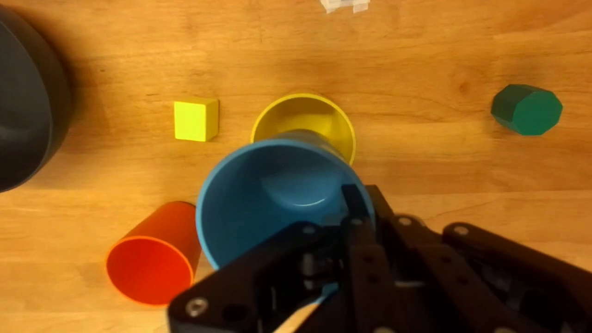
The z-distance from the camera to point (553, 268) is 0.100 meters.
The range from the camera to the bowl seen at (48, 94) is 0.258 meters.
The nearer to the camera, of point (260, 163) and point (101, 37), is point (260, 163).
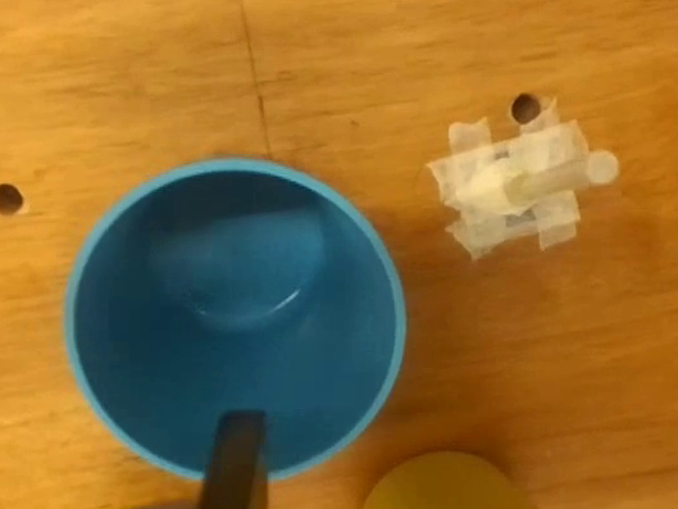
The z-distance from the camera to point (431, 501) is 0.276 meters.
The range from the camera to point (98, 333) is 0.227 meters.
